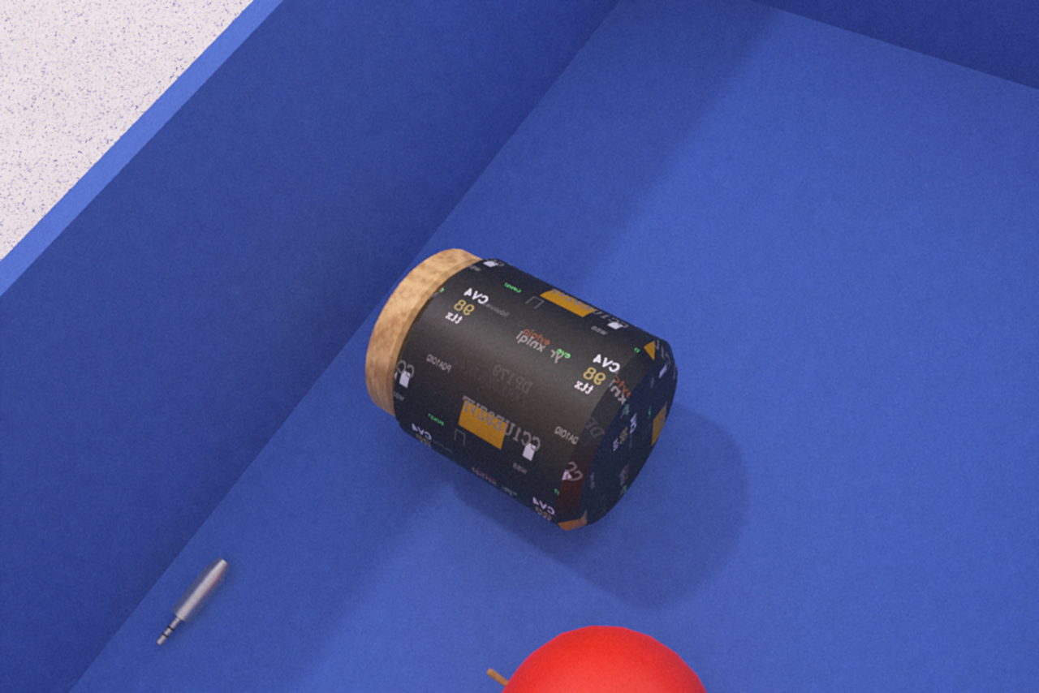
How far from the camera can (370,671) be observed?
1.270 ft

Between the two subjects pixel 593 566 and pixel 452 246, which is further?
pixel 452 246

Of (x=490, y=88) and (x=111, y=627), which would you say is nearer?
(x=111, y=627)

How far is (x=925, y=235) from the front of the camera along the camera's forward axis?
1.421 feet

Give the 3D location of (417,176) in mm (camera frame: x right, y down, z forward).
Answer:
(-49, -81, 452)

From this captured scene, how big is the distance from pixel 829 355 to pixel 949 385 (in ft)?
0.161

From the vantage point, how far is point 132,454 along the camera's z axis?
37.5cm

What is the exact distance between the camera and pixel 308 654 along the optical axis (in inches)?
15.56

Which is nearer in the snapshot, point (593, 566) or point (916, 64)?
point (593, 566)

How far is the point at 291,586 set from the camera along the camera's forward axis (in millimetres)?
411

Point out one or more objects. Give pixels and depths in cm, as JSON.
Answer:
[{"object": "plug", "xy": [196, 596], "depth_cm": 40.7}]

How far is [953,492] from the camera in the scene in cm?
37.7

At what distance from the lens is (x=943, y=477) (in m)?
0.380

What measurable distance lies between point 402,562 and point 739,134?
0.268 metres

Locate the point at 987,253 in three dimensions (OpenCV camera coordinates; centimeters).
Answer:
(20.9, -4.1, 42.3)

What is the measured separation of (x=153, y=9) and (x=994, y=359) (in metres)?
0.542

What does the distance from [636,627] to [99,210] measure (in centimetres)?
25.0

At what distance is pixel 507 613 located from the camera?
15.26 inches
